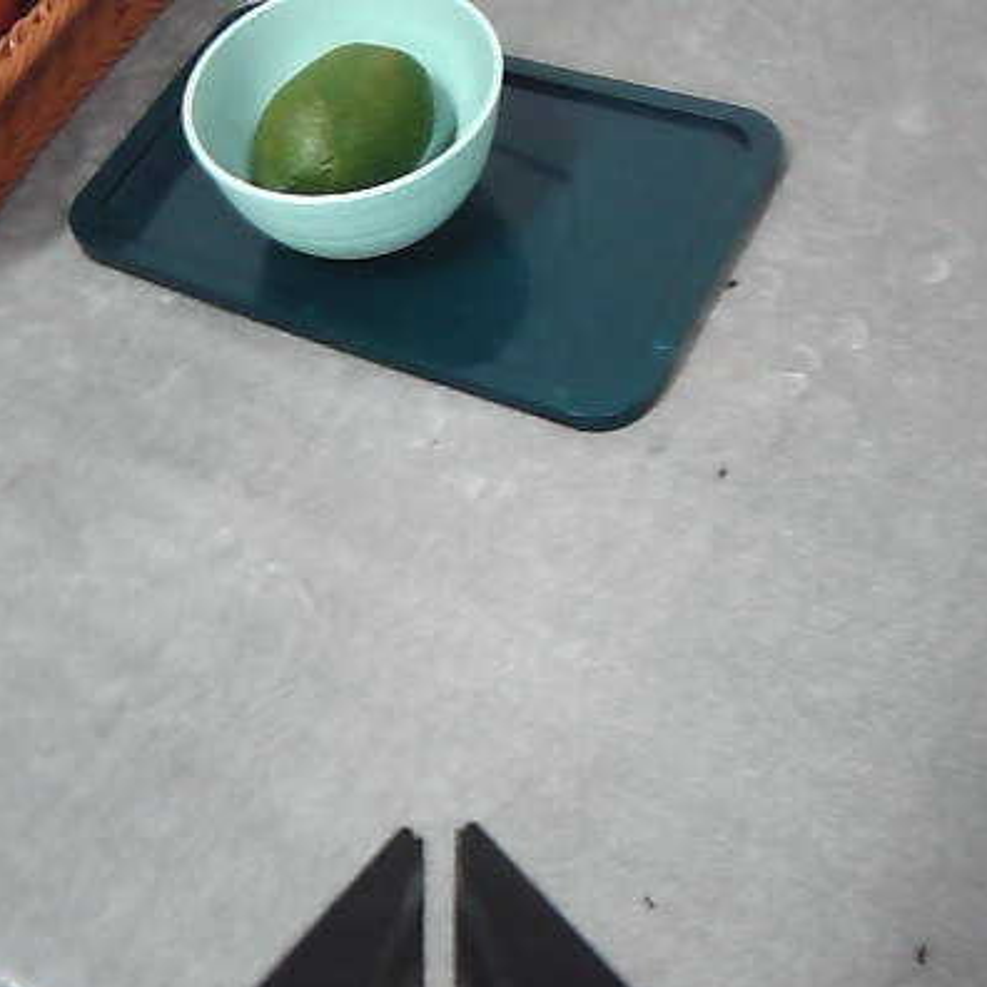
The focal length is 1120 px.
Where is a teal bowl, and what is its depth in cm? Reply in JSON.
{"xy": [452, 155], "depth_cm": 40.2}
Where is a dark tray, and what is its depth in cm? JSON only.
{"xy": [614, 250], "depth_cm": 43.8}
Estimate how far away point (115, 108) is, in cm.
51.9
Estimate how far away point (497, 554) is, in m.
0.387
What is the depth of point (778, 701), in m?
0.350
